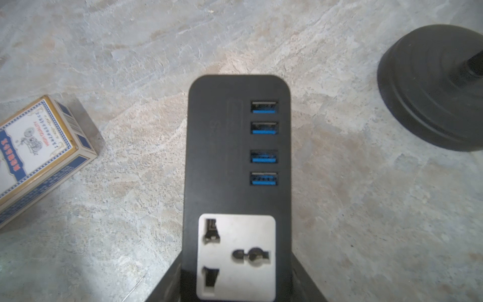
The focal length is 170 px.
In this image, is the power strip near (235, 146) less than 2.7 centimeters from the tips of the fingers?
No.
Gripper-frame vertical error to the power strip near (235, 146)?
Up by 6.0 centimeters.
